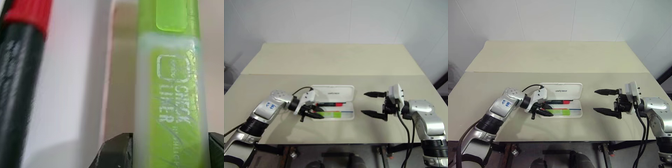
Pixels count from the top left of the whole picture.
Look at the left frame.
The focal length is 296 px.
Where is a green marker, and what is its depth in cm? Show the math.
Location: (172, 105)
Endpoints: (135, 116), (206, 116)
Size in pixels = 206 - 135 = 71 px
True size: about 2.2 cm
Depth = focal length * true size / size in pixels = 296 * 2.2 / 71 = 9.2 cm
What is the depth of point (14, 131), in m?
0.114
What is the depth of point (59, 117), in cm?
13.1
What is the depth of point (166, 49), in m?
0.101
